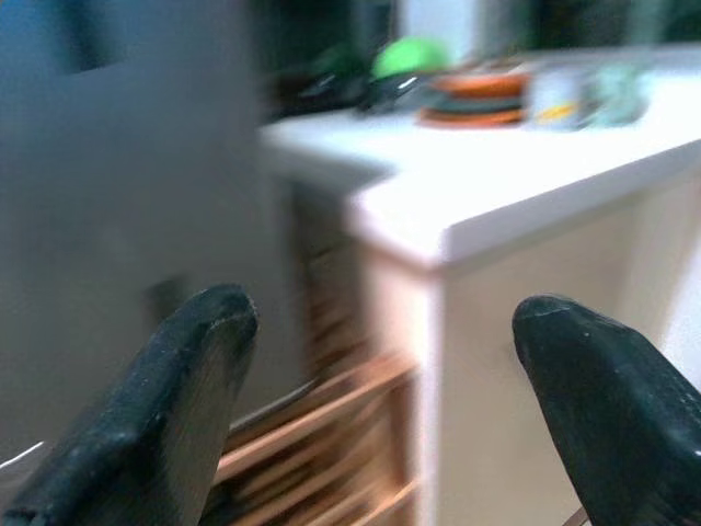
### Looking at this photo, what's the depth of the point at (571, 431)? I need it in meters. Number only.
0.081

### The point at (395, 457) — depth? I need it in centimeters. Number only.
51.5

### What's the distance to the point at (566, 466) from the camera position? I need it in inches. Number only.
3.3

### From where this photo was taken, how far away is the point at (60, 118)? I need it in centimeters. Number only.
22.6

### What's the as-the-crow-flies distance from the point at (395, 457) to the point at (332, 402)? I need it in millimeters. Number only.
160

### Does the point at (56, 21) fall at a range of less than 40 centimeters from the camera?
Yep.

